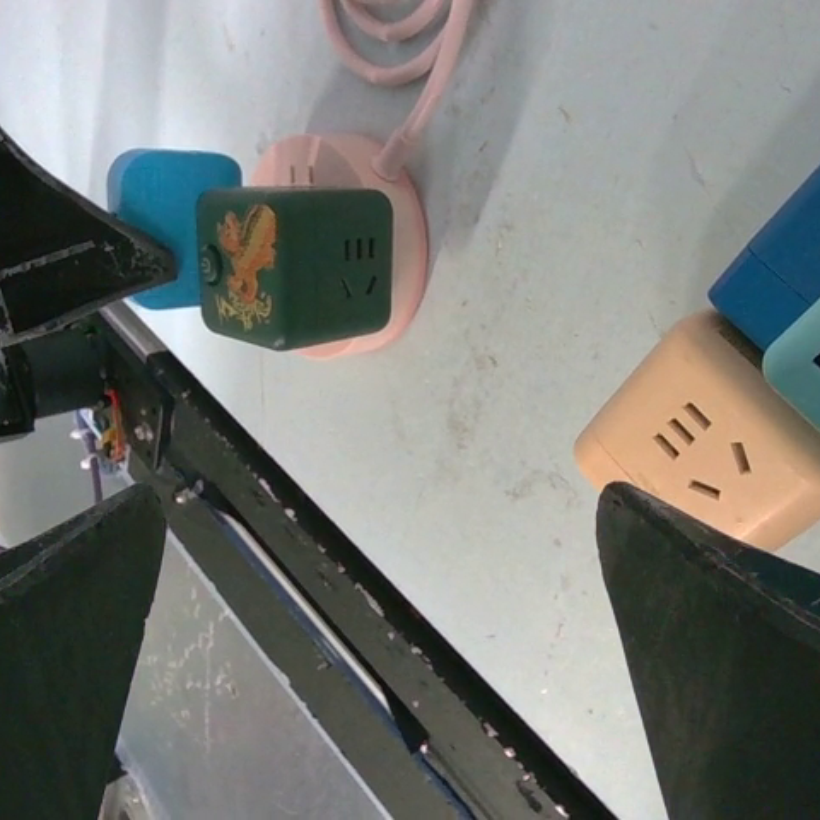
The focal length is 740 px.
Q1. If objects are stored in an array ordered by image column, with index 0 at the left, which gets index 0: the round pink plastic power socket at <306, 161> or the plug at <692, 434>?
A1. the round pink plastic power socket

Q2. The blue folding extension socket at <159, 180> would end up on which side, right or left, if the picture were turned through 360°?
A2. left

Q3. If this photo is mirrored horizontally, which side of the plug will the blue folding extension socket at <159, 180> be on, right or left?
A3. right

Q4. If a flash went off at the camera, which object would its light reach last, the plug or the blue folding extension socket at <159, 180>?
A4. the blue folding extension socket

